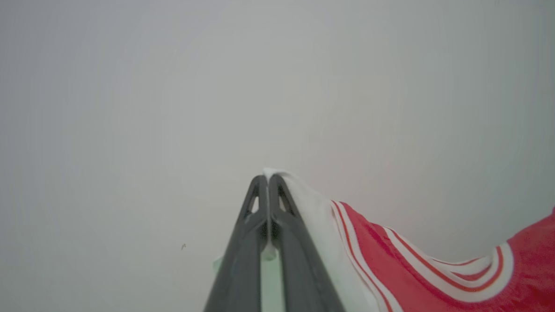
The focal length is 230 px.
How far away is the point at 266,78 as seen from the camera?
36.2 cm

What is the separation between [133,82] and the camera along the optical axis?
0.343 meters

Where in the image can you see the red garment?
(438, 285)

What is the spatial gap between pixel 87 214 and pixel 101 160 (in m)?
0.089

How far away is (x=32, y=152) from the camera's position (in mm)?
326

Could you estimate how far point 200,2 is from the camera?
0.339 m

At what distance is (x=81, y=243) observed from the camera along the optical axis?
34.8cm

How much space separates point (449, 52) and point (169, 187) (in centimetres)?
46.8

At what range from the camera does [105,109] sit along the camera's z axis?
1.117ft

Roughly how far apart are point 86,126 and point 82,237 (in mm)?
178

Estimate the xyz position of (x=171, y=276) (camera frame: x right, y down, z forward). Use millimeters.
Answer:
(-173, 197, 371)

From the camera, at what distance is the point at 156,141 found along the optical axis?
35.6 centimetres

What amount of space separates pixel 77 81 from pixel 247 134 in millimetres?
276

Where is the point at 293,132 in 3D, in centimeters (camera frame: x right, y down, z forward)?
(2.6, -3.9, 37.8)

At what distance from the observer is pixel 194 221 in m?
0.369
